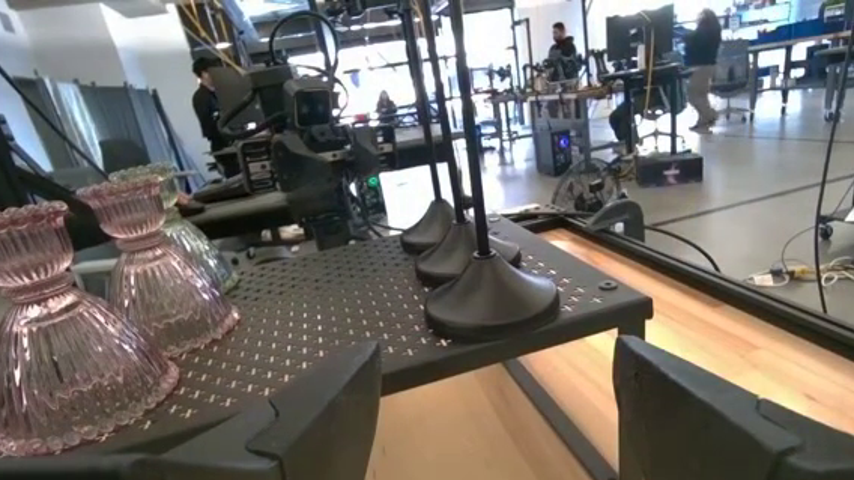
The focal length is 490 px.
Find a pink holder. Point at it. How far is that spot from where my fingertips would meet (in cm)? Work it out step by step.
Where the fingertips would meet: pixel (502, 356), depth: about 10.9 cm
Pink holder: pixel (164, 294), depth: about 25.5 cm
Forward = object depth - fingertip depth = 25.5 - 10.9 = 14.6 cm
Right of the fingertips: about -16.4 cm
Down from the fingertips: about -0.7 cm
Straight-line distance = sqrt(forward^2 + right^2 + down^2) = sqrt(14.6^2 + (-16.4)^2 + (-0.7)^2) = 22.0 cm
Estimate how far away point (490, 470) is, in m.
0.333
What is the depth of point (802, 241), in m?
2.641
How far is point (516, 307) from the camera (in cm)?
22.7
